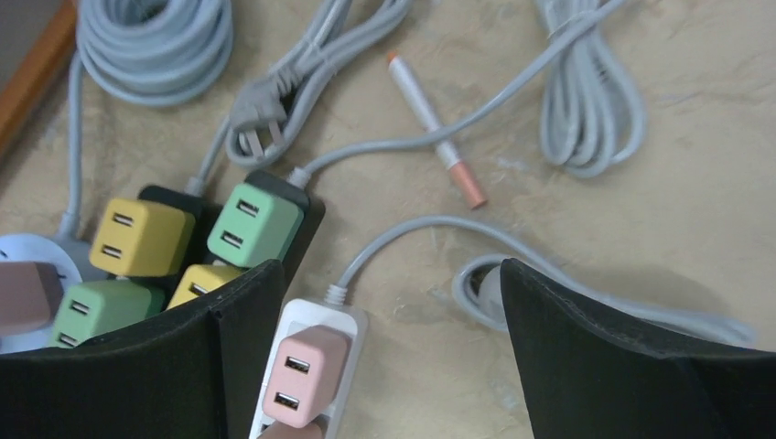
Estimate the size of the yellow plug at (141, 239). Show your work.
Actual size ~ 4.1 cm
Opposite edges: (129, 275), (154, 202)
Apparent size = sqrt((154 - 129)**2 + (275 - 202)**2) = 77 px
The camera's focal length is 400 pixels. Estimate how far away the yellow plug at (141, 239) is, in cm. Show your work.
Depth = focal length * actual size / apparent size = 400 * 4.1 / 77 = 21.3 cm
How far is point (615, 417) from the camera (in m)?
0.073
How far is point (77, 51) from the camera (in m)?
0.291
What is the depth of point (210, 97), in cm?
29.7
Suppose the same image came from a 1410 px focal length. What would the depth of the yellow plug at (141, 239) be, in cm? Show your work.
Depth = focal length * actual size / apparent size = 1410 * 4.1 / 77 = 75.1 cm
